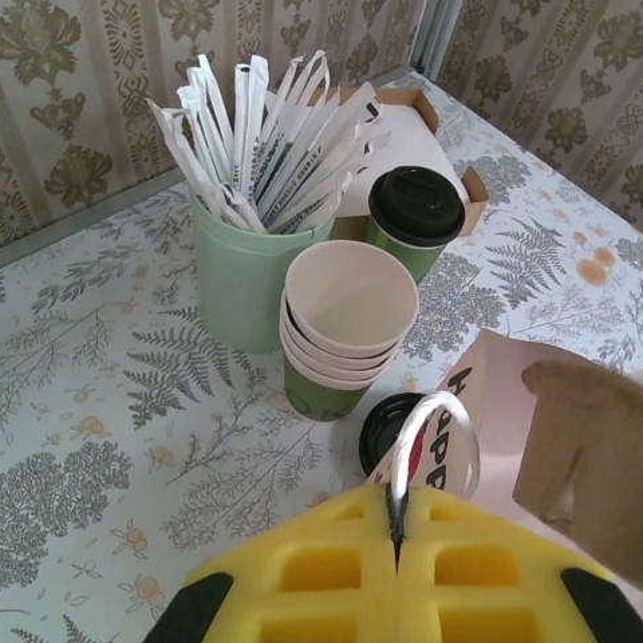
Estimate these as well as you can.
**If the black lid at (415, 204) is dragged toward the green cup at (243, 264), which side of the black lid trails, right or left?**
Right

**Which way would a fan aimed from the black lid at the green cup push the air, left or right as seen by the camera?**
Left

